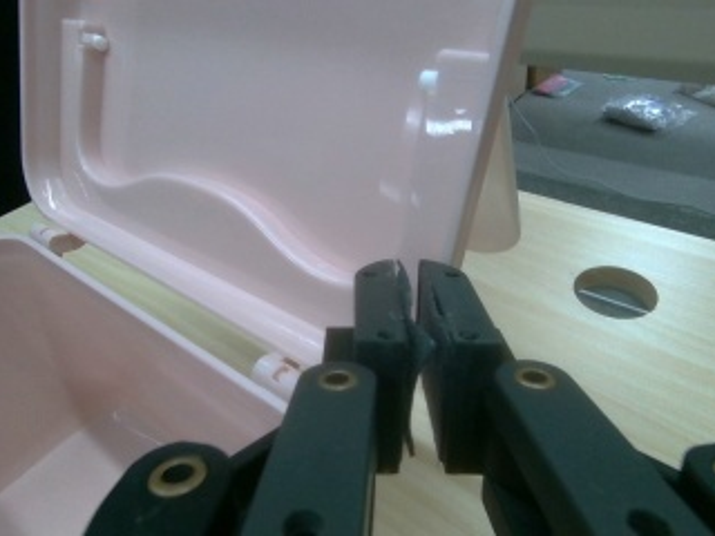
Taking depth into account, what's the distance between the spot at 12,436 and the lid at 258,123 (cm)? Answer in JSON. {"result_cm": 21.0}
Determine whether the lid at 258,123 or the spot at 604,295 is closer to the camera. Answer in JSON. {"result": "lid at 258,123"}
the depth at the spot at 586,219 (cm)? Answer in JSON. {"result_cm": 37.4}
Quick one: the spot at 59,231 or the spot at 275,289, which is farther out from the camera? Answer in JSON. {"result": "spot at 59,231"}
